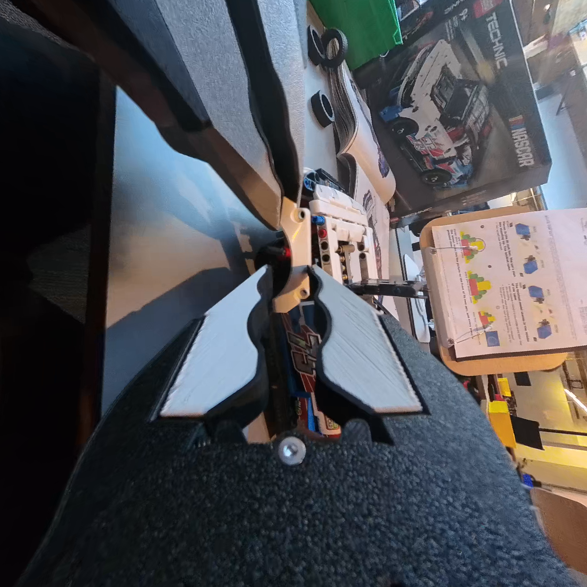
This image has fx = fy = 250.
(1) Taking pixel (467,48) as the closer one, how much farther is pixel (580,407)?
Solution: roughly 163.3 inches
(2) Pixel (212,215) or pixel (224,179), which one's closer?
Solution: pixel (224,179)
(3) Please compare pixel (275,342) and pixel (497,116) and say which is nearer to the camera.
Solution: pixel (275,342)
